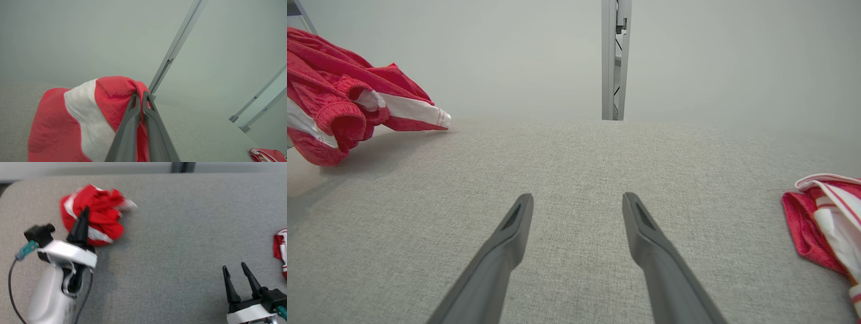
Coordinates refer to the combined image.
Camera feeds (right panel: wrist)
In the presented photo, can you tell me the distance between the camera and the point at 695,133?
0.300m

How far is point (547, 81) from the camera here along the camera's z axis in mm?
640

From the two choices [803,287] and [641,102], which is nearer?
[803,287]

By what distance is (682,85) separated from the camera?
56.6 cm

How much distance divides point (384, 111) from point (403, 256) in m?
0.197

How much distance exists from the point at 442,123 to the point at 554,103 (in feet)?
1.238

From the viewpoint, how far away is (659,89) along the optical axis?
0.587 meters

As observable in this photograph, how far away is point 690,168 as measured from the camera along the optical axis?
233mm

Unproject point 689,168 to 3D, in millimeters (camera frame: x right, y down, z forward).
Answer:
(124, 7, 233)

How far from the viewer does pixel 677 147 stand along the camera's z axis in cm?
27.1

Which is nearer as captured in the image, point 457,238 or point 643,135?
point 457,238

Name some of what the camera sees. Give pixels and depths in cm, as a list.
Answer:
- grey tabletop (574, 153): 27.3 cm
- red-and-white garment (337, 107): 21.3 cm

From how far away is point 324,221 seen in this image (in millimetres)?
219

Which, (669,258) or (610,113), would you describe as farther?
(610,113)

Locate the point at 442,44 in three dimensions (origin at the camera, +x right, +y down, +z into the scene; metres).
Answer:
(-0.392, -0.353, 0.651)

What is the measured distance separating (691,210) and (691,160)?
3.20 inches

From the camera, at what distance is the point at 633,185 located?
21.6cm

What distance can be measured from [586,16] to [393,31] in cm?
60.6
